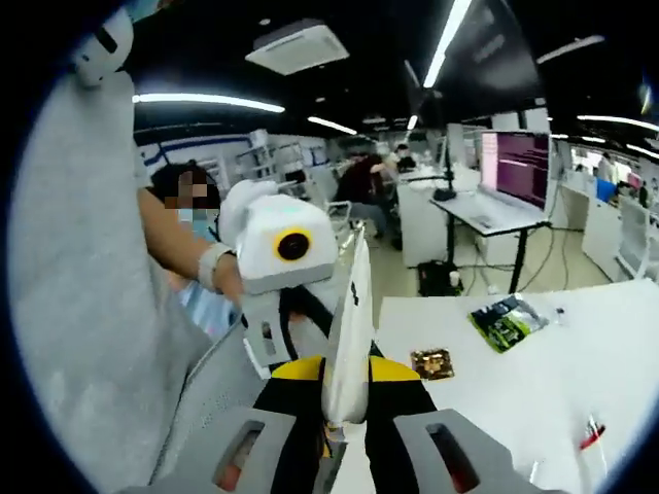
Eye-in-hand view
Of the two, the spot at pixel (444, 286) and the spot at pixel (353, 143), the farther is the spot at pixel (353, 143).
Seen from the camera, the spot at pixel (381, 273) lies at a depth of 1.95 meters.
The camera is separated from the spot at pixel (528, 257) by 1.68 meters.
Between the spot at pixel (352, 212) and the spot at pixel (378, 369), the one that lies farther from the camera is the spot at pixel (352, 212).
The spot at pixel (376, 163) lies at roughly 2.14 meters from the camera.
